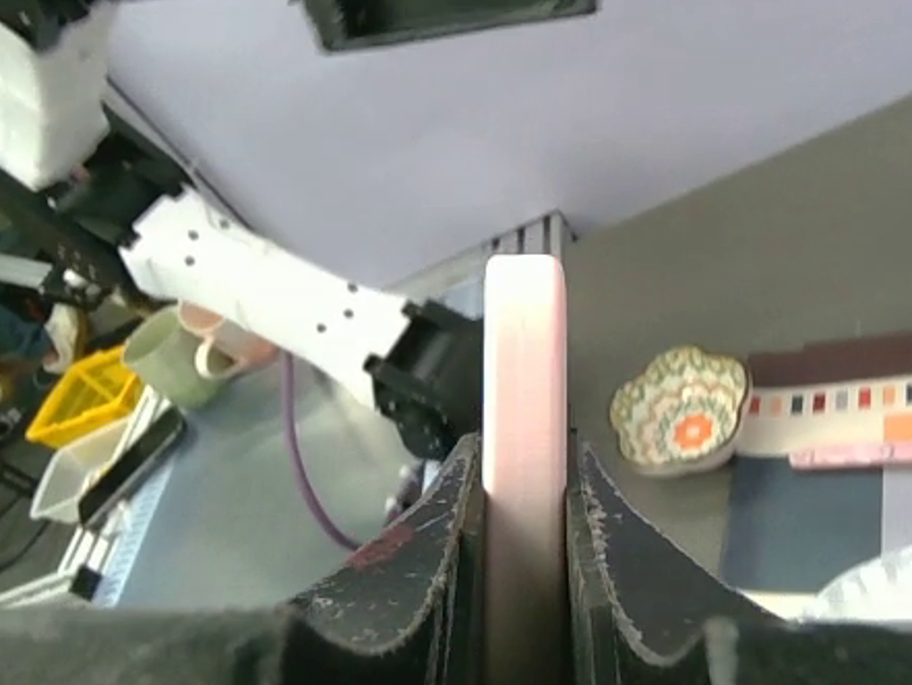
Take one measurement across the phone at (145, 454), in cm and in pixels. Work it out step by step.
Real span: about 14.9 cm
Edges: (81, 521), (181, 417)
Apparent span = sqrt((181 - 81)^2 + (521 - 417)^2) = 144 px
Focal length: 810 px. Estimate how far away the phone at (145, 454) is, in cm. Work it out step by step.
Distance = focal length * real span / apparent span = 810 * 14.9 / 144 = 83.8 cm
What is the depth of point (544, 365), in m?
0.115
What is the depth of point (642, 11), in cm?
68.6
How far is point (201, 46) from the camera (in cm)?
70.3
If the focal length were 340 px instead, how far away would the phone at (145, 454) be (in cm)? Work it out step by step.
Distance = focal length * real span / apparent span = 340 * 14.9 / 144 = 35.2 cm
